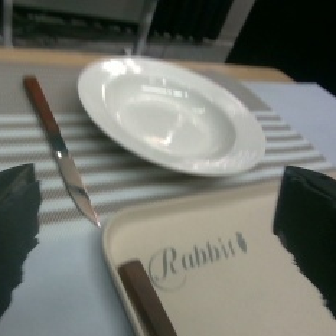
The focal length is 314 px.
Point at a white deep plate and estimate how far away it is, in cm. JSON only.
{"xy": [169, 114], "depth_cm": 38.3}
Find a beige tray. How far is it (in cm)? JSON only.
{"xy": [225, 287], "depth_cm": 23.4}
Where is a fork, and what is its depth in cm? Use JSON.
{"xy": [147, 303], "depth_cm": 20.6}
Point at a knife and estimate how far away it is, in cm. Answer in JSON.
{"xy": [61, 152], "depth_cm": 28.8}
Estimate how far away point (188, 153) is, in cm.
33.6
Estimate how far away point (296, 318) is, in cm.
23.2
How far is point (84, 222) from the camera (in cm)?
24.4
